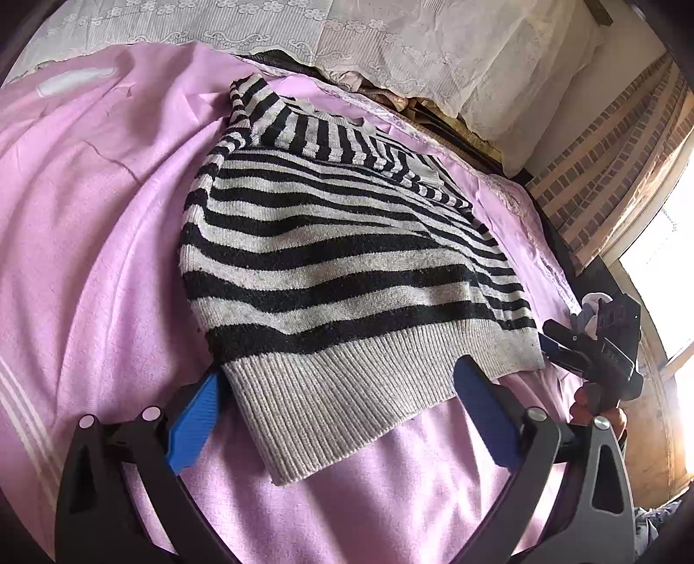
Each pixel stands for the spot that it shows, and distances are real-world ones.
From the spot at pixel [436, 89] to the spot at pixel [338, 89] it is 0.31 metres.
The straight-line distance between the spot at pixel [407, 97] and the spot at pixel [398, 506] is 0.85 metres.
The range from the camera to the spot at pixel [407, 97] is 0.62 metres.
